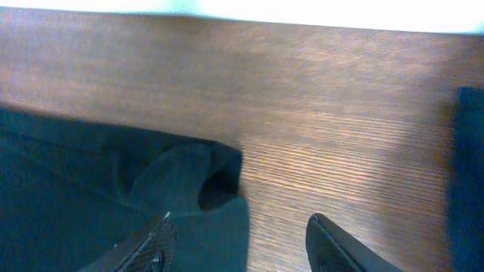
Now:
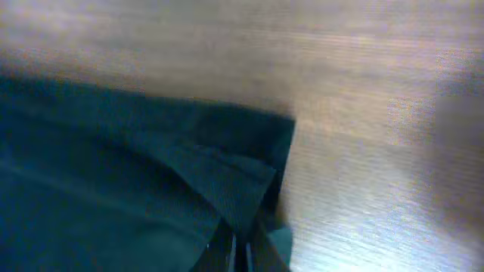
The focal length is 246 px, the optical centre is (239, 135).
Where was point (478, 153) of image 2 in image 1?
[412, 206]
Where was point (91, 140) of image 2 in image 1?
[89, 195]
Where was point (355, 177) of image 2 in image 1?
hidden
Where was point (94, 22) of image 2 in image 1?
[102, 92]
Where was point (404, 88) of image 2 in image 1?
[355, 154]
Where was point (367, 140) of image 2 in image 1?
[329, 196]
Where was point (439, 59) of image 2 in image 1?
[377, 133]
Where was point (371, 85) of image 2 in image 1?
[330, 152]
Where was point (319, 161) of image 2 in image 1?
[292, 214]
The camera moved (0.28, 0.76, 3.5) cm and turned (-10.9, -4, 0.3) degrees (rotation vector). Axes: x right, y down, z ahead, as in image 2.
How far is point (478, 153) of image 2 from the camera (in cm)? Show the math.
Match in image 1: (412, 206)
Lens distortion: small
Corrected for the turn = (412, 206) rotated by (10.9, 4, -0.3) degrees = (432, 159)
Shift in x = 432 - 478 = -46 px
Pixels from centre = 432 - 239 = 193 px
Depth = (focal length * move right - pixels from centre * move ahead) / shift = (246 * 0.28 - 193 * 3.5) / (-46) = (68.88 - 675.5) / (-46) = -606.62 / (-46) = 13.2 cm
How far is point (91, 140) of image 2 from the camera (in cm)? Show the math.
Match in image 1: (89, 195)
Lens distortion: small
Corrected for the turn = (89, 195) rotated by (10.9, 4, -0.3) degrees = (115, 146)
Shift in x = 115 - 91 = 24 px
Pixels from centre = 115 - 239 = -124 px
Depth = (focal length * move right - pixels from centre * move ahead) / shift = (246 * 0.28 - (-124) * 3.5) / 24 = (68.88 - (-434)) / 24 = 502.88 / 24 = 21.0 cm
